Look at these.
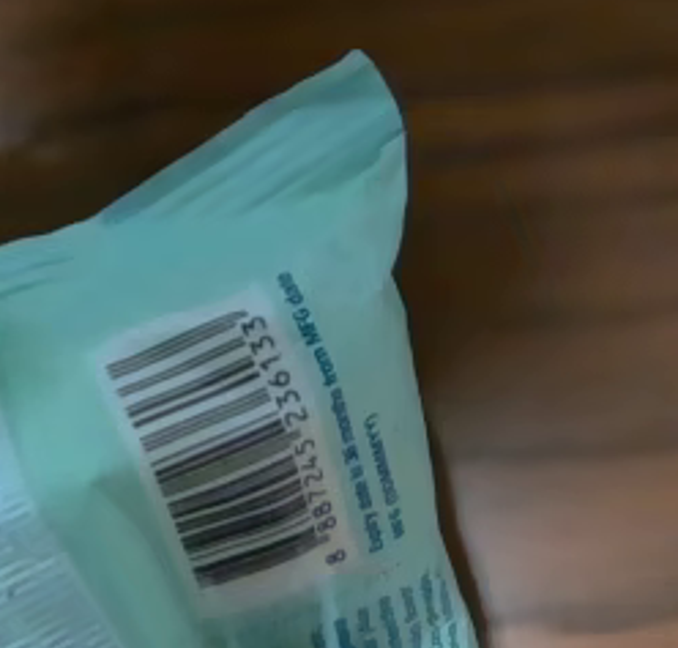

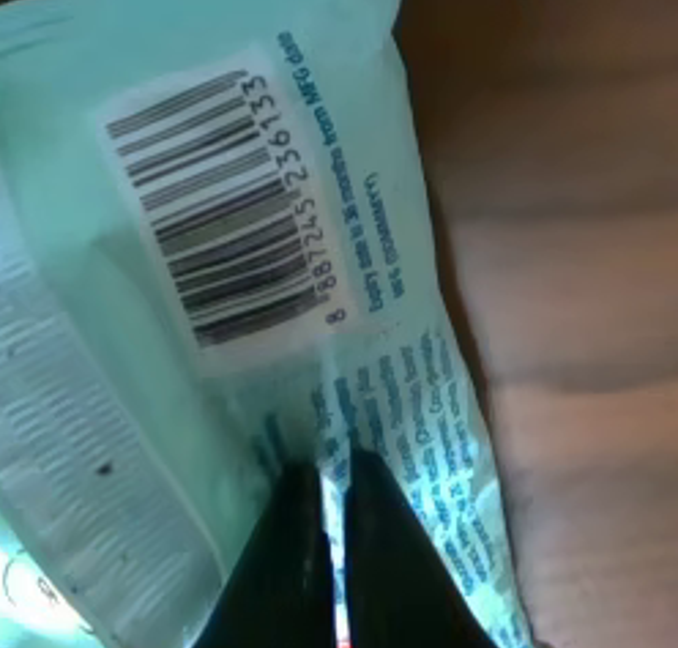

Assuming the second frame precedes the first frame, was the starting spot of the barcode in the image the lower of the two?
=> no
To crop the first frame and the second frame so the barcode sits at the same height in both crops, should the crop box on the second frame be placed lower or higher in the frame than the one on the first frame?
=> higher
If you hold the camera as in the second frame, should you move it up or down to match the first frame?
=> up
